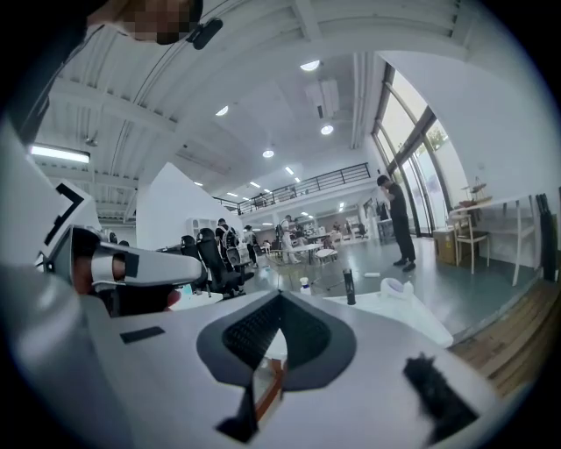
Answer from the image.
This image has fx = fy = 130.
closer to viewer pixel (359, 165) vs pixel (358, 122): Pixel (358, 122).
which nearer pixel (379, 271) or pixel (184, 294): Pixel (184, 294).
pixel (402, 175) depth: 323 cm.
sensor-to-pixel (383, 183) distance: 180 cm.
